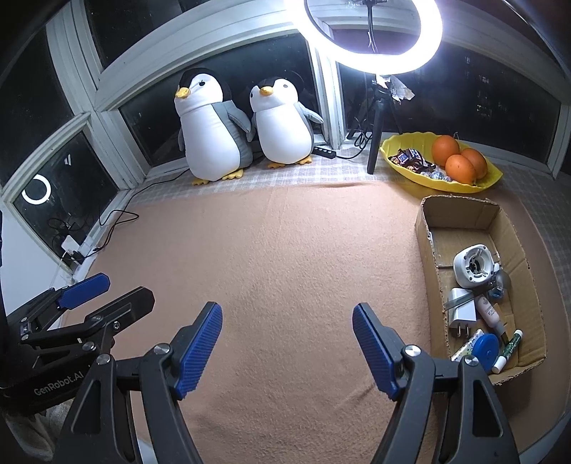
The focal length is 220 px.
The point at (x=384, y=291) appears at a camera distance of 269mm.
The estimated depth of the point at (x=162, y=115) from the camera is 516mm.
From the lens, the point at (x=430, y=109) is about 404mm away.
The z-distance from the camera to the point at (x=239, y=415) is 205mm.
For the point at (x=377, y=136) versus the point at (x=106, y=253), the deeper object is the point at (x=106, y=253).
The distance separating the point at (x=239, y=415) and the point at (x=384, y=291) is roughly 245mm.
